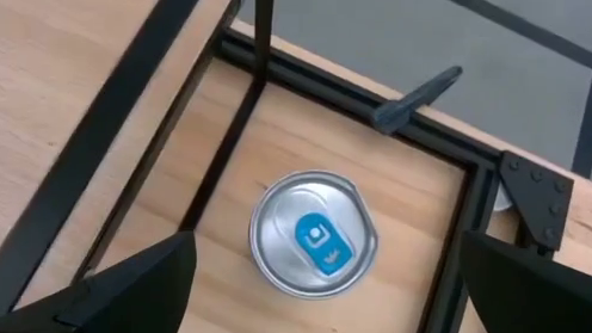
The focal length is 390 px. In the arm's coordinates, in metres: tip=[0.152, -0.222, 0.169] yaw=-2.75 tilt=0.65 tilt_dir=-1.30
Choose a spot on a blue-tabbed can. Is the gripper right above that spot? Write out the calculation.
Blue-tabbed can: at (313, 248)
Where the gripper would land: (311, 260)
Error right in the picture ≈ 0.001 m
Error up in the picture ≈ 0.004 m
Picture right, in the arm's axes = (cos(yaw), sin(yaw)) = (cos(-2.75), sin(-2.75)) = (-0.924, -0.382)
Picture up, in the arm's axes = (-sin(yaw), cos(yaw)) = (0.382, -0.924)
Move = error right × picture right + error up × picture up = 0.001 × (-0.924, -0.382) + 0.004 × (0.382, -0.924) = (0.001, -0.004) m
Target = tip + move = (0.152, -0.222) + (0.001, -0.004) = (0.153, -0.226) m
Distance to move = √(0.001² + (-0.004)²) = 0.004 m
Lined up (within 0.02 m)? 0.004 < 0.02, so yes
